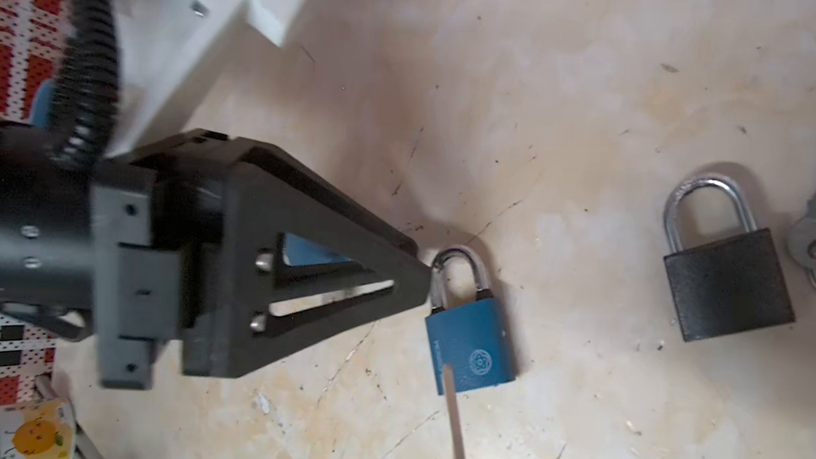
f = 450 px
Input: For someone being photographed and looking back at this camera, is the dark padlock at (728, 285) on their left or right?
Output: left
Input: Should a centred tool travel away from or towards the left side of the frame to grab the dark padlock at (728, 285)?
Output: away from
